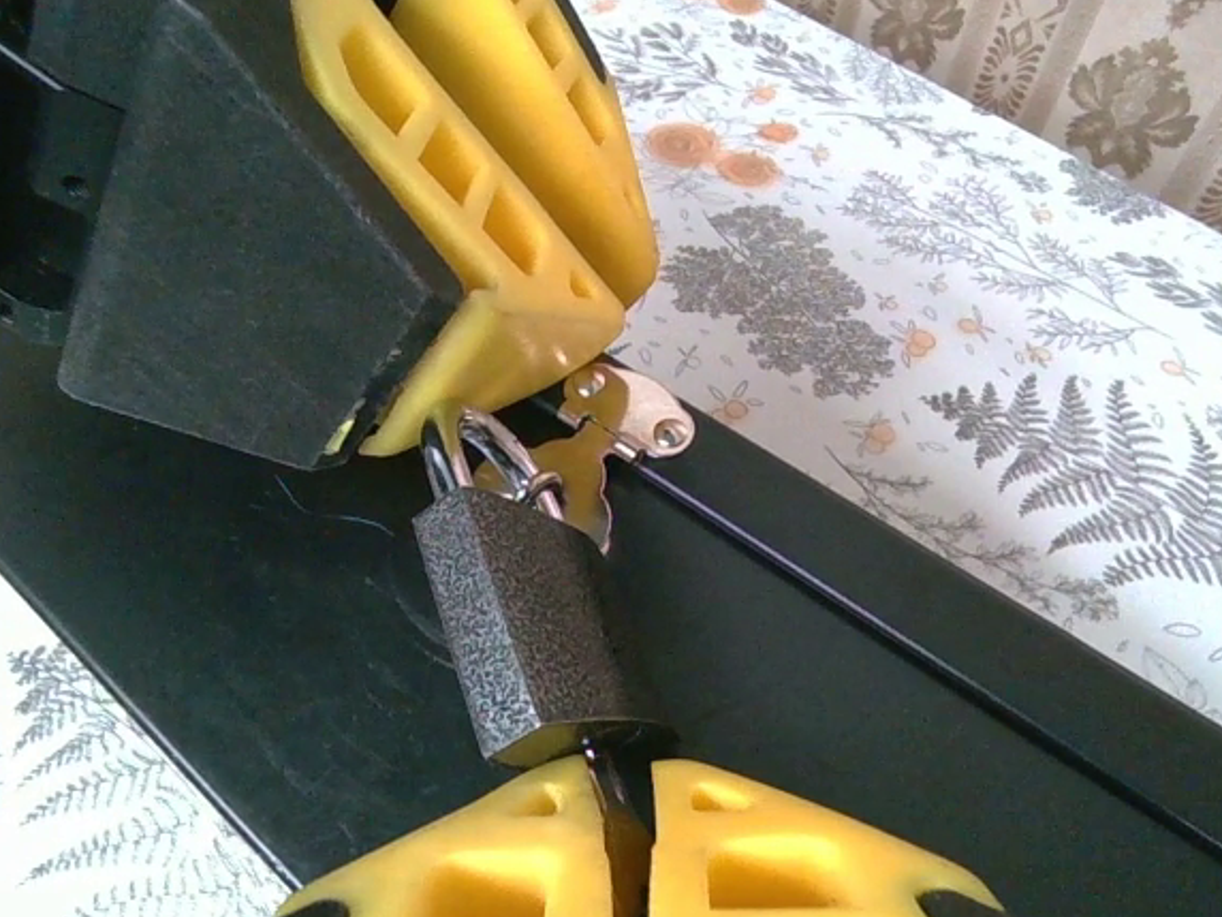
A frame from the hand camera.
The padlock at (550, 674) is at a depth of 3 in.
